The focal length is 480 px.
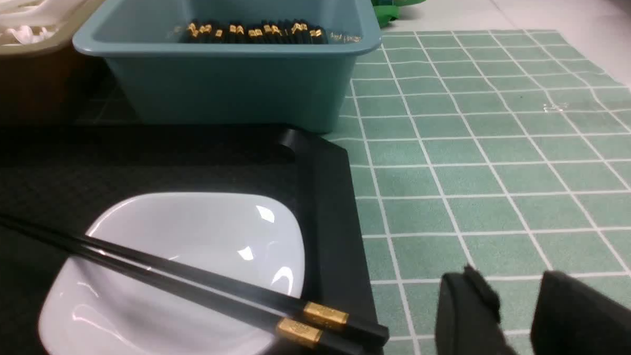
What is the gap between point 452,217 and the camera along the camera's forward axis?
346 mm

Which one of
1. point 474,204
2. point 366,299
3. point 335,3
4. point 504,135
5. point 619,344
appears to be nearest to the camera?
point 619,344

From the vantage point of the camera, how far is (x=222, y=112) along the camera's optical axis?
404 millimetres

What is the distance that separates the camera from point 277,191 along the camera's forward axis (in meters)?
0.353

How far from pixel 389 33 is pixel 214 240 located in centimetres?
43.0

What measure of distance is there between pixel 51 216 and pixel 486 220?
30.5 centimetres

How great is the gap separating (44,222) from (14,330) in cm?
8.7

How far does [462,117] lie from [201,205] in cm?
27.5

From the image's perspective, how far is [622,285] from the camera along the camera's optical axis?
297 mm

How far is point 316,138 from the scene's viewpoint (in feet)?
1.229

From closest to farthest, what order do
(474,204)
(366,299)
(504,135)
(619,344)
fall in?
1. (619,344)
2. (366,299)
3. (474,204)
4. (504,135)

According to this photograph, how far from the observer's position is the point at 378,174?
0.385m

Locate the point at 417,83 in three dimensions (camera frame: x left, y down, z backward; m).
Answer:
(-0.111, -0.102, -0.514)

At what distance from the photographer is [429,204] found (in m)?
0.358

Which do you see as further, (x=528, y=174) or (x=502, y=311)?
(x=528, y=174)

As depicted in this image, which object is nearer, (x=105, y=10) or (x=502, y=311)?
(x=502, y=311)

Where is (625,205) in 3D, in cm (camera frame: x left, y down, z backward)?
(-23.7, 2.1, -35.8)

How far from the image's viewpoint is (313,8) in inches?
23.34

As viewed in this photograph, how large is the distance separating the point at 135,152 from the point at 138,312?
0.548 feet

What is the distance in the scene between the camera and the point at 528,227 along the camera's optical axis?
0.339 metres

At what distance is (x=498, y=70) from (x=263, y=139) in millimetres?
303

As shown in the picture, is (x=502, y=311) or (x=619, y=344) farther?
(x=502, y=311)

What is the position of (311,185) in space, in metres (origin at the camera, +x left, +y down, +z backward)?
(0.003, 0.006, -0.336)
